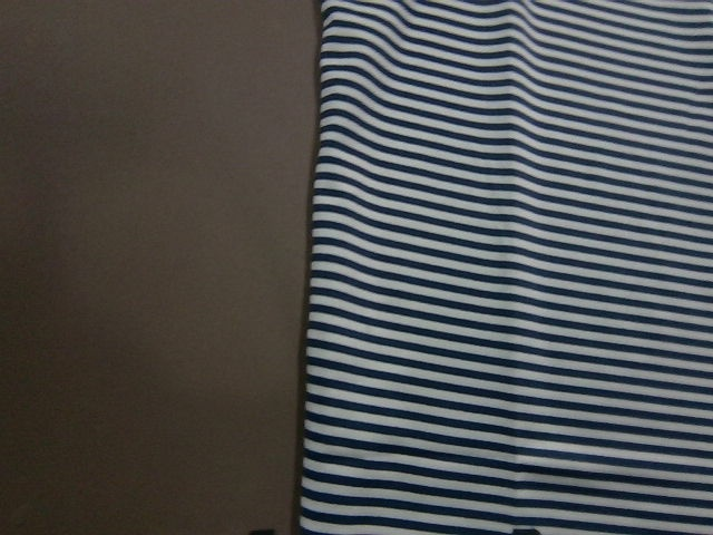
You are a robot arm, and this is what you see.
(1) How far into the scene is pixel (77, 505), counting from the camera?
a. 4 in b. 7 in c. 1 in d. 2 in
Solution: b
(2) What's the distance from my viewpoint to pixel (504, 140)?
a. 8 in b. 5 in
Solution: a
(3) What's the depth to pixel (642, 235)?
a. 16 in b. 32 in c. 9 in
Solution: c
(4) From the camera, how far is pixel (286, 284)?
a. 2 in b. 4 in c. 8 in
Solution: c
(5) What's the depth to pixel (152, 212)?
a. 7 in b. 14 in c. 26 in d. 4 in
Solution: a
